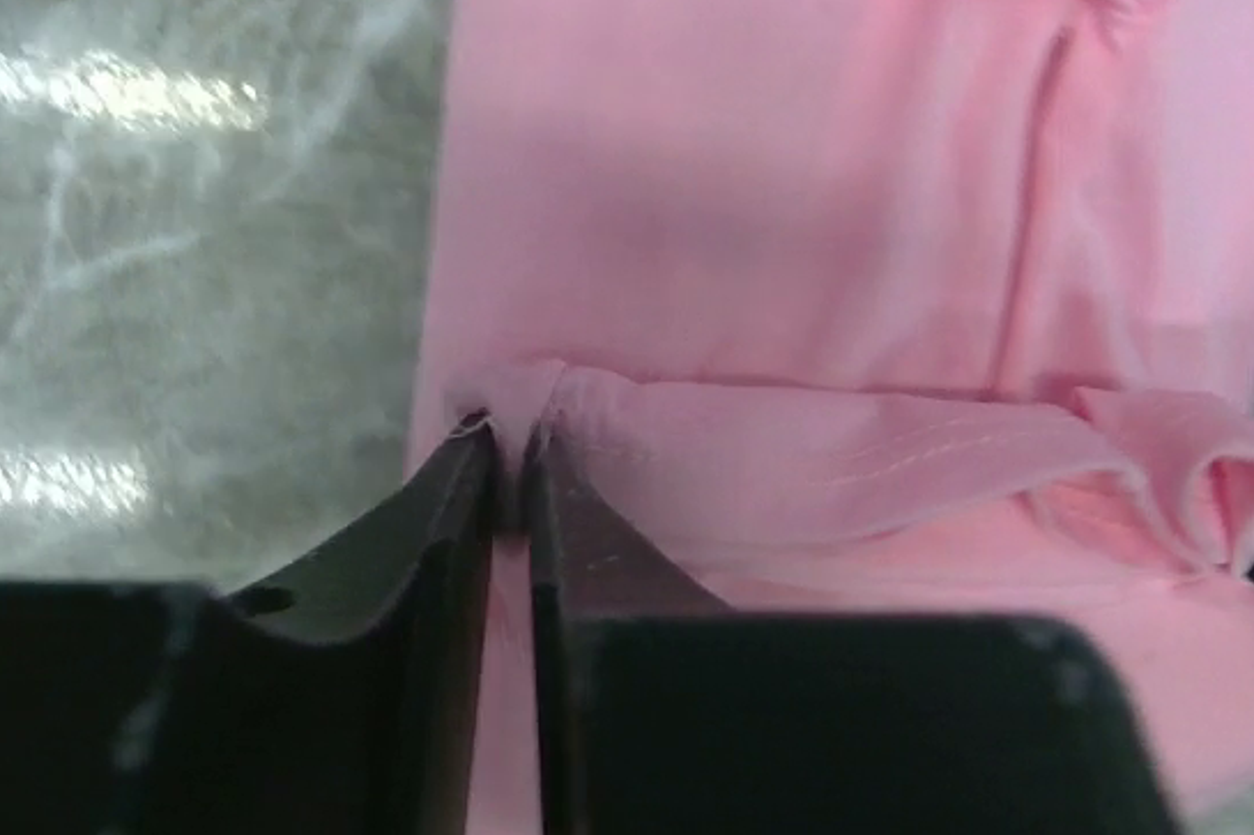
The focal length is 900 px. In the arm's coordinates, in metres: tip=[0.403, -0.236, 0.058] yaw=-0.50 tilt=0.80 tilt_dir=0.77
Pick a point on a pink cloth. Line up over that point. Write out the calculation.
Pink cloth: at (863, 185)
Going straight down, the gripper lands at: (471, 399)
Gap right in the image ≈ 0.084 m
Gap up in the image ≈ 0.044 m
Image right, in the arm's axes = (cos(yaw), sin(yaw)) = (cos(-0.50), sin(-0.50)) = (0.878, -0.479)
Image up, in the arm's axes = (-sin(yaw), cos(yaw)) = (0.479, 0.878)
Move = gap right * image right + gap up * image up = 0.084 * (0.878, -0.479) + 0.044 * (0.479, 0.878) = (0.095, -0.002) m
Target = tip + move = (0.403, -0.236) + (0.095, -0.002) = (0.498, -0.238) m
Length of the move = sqrt(0.095^2 + (-0.002)^2) = 0.095 m
Lined up before the move (within 0.02 m)? 0.095 >= 0.02, so no
